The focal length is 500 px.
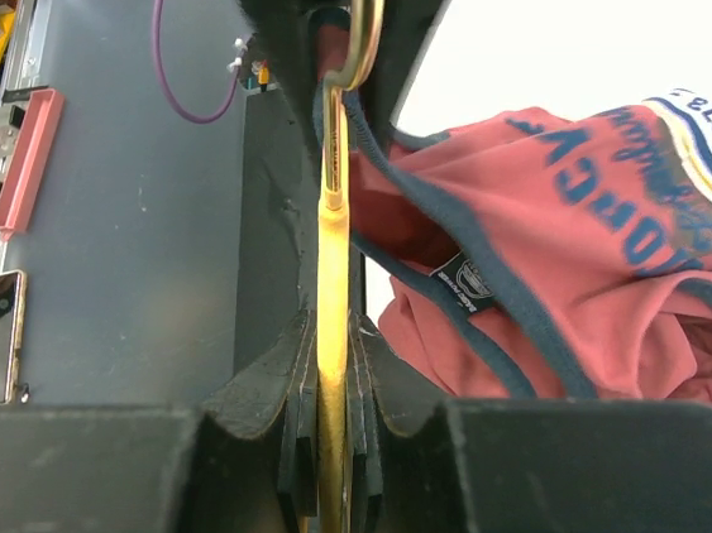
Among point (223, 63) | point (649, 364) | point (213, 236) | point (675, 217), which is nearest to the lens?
point (675, 217)

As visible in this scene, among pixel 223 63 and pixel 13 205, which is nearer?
pixel 223 63

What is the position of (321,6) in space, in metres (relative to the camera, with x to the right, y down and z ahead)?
(-0.011, -0.084, 0.158)

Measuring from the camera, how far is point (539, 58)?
1.458 ft

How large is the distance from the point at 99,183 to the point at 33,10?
39.3cm

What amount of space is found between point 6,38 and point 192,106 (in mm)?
1936

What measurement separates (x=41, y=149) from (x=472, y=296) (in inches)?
24.63

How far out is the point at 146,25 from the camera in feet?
2.141

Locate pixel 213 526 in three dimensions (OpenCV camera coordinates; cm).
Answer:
(-1.0, 1.7, 3.3)

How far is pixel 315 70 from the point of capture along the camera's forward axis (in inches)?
6.95

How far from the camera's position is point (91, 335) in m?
0.550

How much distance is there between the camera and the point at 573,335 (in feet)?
0.933

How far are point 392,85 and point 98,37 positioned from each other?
26.80 inches

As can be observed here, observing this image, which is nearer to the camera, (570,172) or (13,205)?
(570,172)

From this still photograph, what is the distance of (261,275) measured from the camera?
1.611 ft

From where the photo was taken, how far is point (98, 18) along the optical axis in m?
0.696

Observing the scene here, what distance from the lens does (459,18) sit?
483 millimetres

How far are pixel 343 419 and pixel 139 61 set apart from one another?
2.233 feet

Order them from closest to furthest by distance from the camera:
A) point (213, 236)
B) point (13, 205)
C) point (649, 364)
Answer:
point (649, 364) → point (213, 236) → point (13, 205)

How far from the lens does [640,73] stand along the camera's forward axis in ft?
1.348

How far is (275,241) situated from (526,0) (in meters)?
0.331

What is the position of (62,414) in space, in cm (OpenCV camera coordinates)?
(-2.0, 1.0, 3.3)

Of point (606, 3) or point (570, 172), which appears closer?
point (570, 172)
